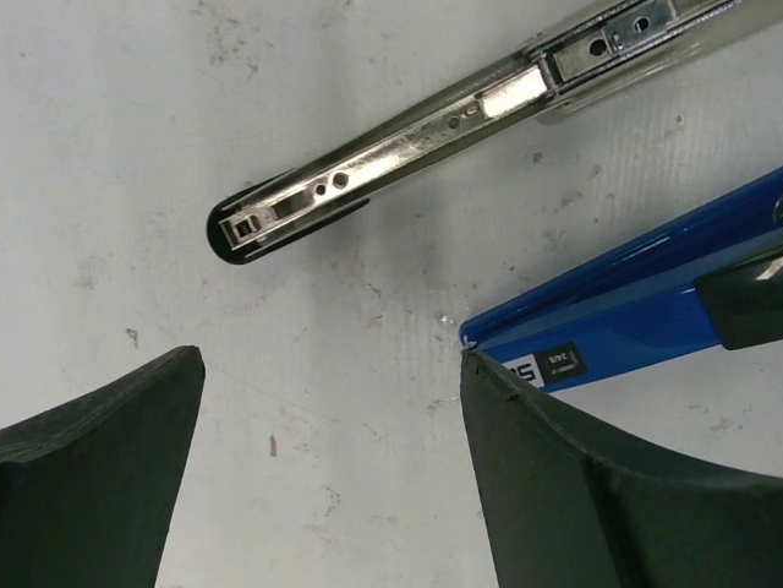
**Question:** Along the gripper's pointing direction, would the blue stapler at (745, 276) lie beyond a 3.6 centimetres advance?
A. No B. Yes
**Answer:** A. No

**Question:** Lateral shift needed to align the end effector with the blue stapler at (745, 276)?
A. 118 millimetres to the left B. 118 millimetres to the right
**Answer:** B. 118 millimetres to the right

